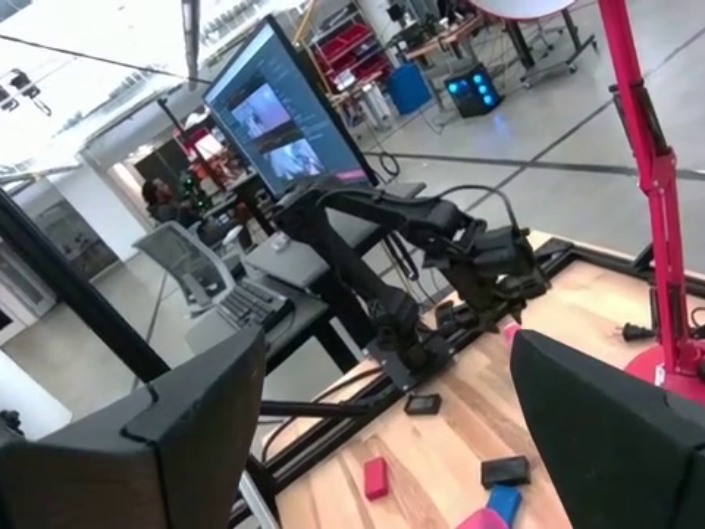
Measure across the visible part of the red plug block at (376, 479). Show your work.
Physical size ≈ 6.0 cm
Edges: (376, 459), (376, 498)
Size in pixels = 498 − 459 = 39 px
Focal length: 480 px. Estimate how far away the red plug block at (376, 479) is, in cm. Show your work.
Distance = focal length × physical size ÷ size in pixels = 480 × 6.0 ÷ 39 = 73.8 cm
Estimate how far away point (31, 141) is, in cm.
479.7
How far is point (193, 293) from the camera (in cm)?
334.5
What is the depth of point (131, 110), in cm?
502.9
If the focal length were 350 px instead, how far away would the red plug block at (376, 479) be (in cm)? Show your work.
Distance = focal length × physical size ÷ size in pixels = 350 × 6.0 ÷ 39 = 53.8 cm
